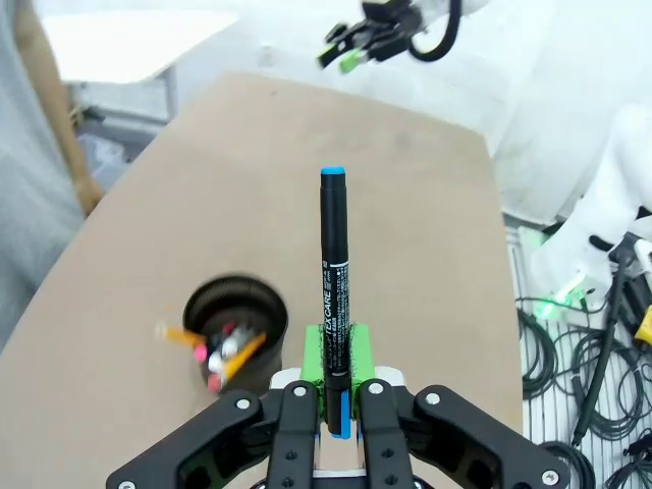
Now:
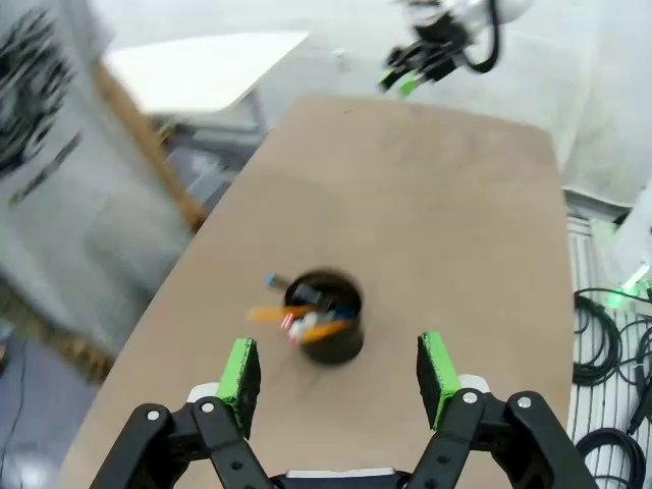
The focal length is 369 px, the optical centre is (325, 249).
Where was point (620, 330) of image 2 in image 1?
[554, 341]
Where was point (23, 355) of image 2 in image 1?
out of view
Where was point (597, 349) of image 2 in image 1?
[532, 361]
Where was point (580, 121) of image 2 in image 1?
[502, 137]
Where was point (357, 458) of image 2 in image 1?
out of view
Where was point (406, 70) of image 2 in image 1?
[348, 48]
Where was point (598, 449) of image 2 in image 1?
hidden
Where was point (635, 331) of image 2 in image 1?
[568, 341]
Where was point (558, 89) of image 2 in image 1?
[484, 103]
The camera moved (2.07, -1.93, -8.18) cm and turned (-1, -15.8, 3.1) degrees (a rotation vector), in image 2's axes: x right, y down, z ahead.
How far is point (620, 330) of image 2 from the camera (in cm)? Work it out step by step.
Same point in image 1: (554, 341)
Lens distortion: too large to triangulate
Depth ≈ 53.0 cm
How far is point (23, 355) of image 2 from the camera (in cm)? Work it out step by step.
Same point in image 1: out of view, so can't triangulate
Depth ≈ 140.9 cm
